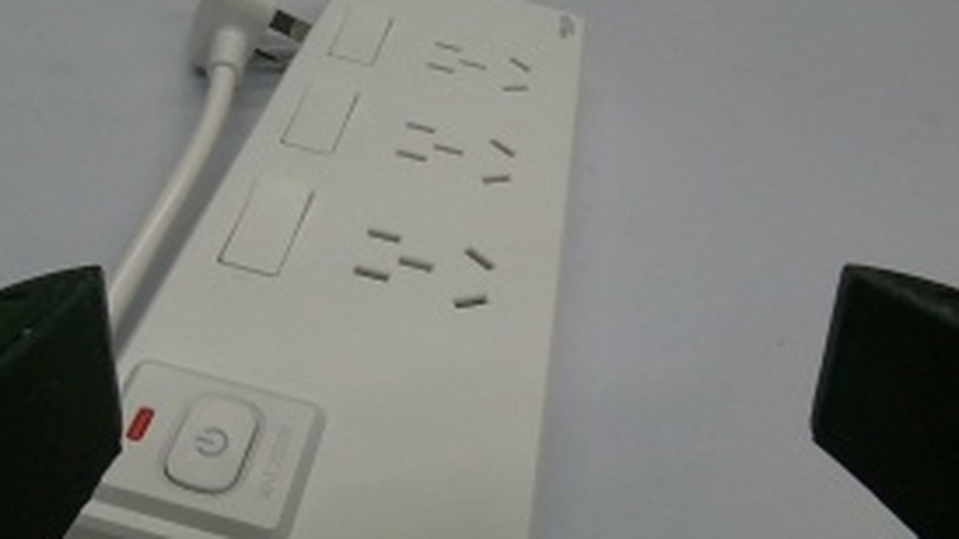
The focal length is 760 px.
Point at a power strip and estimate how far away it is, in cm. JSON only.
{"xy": [376, 306], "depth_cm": 16.8}
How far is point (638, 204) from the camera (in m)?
0.243
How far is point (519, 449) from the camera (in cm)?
15.0
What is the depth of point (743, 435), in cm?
19.1
